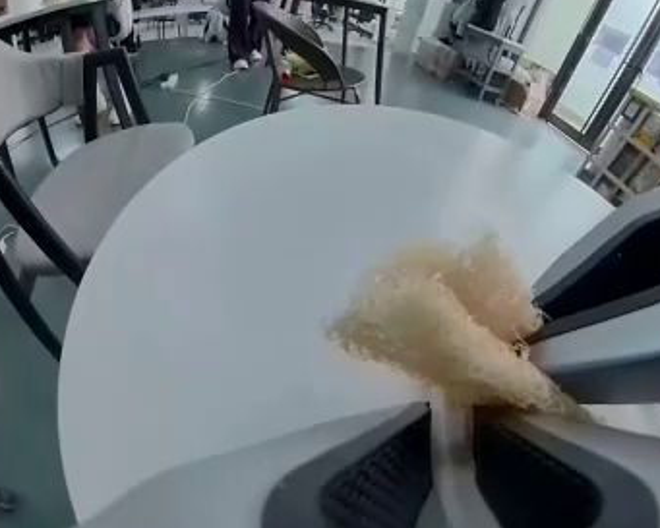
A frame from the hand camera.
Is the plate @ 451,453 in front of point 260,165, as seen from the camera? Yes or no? Yes
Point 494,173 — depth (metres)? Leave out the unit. 0.245
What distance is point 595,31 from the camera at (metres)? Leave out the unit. 1.982
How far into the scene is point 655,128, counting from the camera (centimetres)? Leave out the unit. 103.0
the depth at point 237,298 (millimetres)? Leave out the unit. 134
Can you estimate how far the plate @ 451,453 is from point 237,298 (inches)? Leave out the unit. 4.4
